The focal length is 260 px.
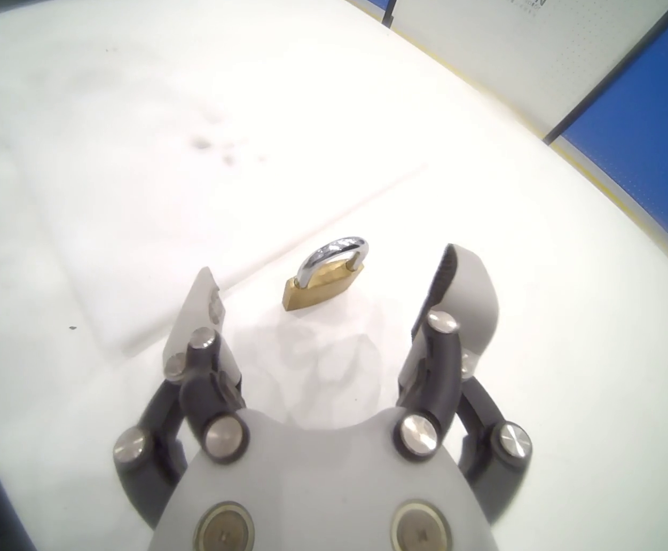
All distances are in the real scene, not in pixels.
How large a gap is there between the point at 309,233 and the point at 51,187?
0.576 feet

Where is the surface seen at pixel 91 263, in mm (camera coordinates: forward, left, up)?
(141, 142, 7)

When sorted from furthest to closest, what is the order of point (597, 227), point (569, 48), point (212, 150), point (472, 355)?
point (569, 48), point (597, 227), point (212, 150), point (472, 355)

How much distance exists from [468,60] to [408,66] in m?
1.951

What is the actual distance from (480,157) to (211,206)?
0.294 metres

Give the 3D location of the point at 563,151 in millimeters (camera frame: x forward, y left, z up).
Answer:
(1569, -1494, 805)

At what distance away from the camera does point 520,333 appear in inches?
7.75

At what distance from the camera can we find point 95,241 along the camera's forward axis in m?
0.146

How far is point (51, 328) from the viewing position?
0.123m

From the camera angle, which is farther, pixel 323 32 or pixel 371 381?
pixel 323 32

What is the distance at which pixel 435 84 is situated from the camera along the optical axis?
34.5 cm

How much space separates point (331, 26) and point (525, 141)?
326 mm

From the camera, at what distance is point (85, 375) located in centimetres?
12.0

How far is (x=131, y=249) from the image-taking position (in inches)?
5.92

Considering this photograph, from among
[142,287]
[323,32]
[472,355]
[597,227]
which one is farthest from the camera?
[323,32]

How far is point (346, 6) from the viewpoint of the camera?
401mm

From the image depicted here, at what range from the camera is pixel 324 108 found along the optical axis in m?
0.254

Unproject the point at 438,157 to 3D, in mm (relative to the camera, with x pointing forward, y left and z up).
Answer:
(266, -110, 125)

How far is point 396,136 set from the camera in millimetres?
264

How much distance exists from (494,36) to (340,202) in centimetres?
218.2

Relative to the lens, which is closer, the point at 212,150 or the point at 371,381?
the point at 371,381

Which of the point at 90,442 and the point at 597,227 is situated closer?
the point at 90,442

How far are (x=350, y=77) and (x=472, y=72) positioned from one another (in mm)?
2057
